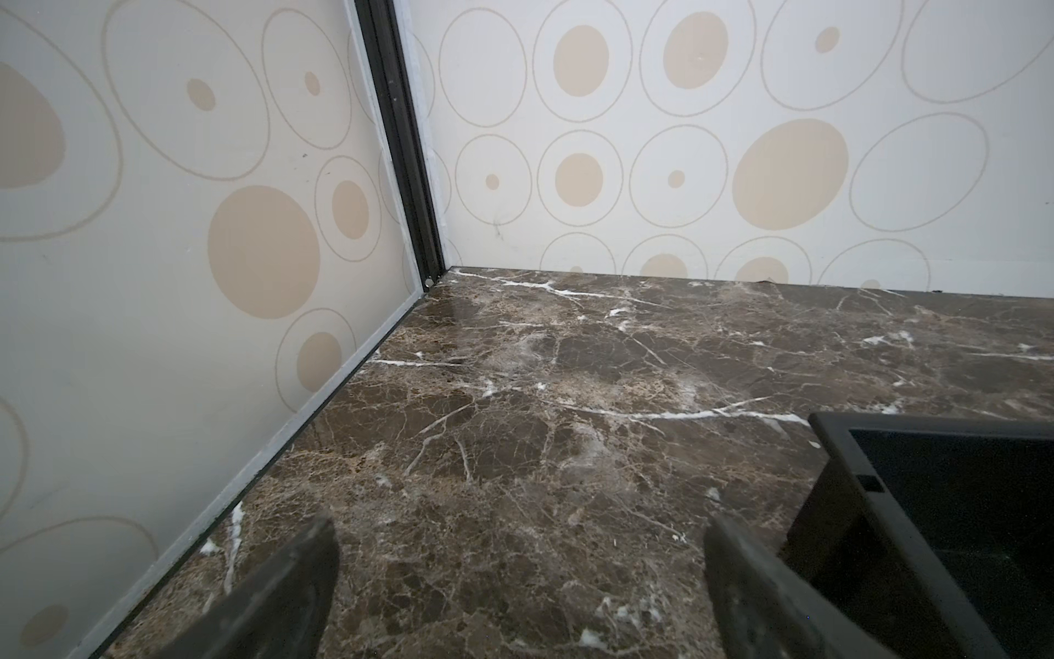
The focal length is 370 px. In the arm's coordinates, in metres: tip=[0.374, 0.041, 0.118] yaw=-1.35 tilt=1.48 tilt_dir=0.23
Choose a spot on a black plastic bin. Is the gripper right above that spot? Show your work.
Black plastic bin: at (909, 536)
Where the gripper would land: below the picture
Offset right in the picture ~ 0.124 m
Offset up in the picture ~ 0.013 m
Picture right, in the arm's axes = (cos(yaw), sin(yaw)) = (cos(-1.35), sin(-1.35)) = (0.219, -0.976)
Picture up, in the arm's axes = (-sin(yaw), cos(yaw)) = (0.976, 0.219)
Move = offset right * picture right + offset up * picture up = 0.124 * (0.219, -0.976) + 0.013 * (0.976, 0.219) = (0.040, -0.118) m
Target = tip + move = (0.374, 0.041) + (0.040, -0.118) = (0.414, -0.077) m
Distance to move = sqrt(0.040**2 + (-0.118)**2) = 0.125 m
Lined up (within 0.02 m)? 0.125 >= 0.02, so no
